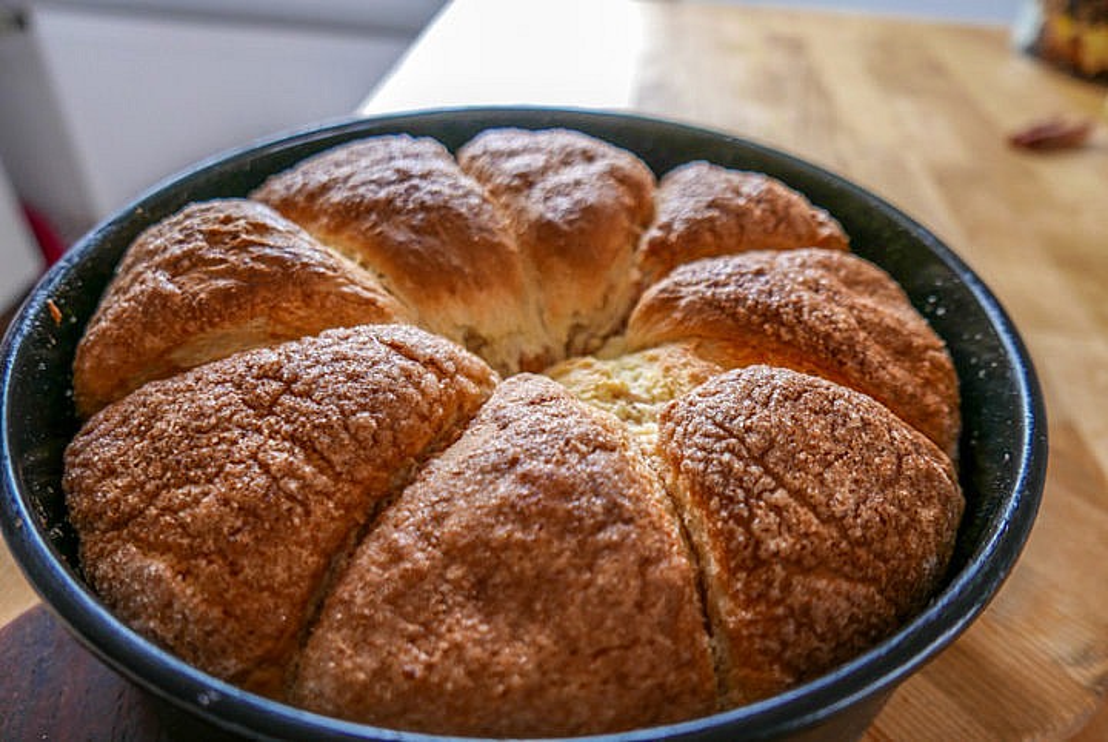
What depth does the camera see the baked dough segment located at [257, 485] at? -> 32.2 cm
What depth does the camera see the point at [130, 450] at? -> 33.8 cm
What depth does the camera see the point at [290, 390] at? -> 34.0 cm
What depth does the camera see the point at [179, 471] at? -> 32.8 cm
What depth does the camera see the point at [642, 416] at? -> 36.3 cm
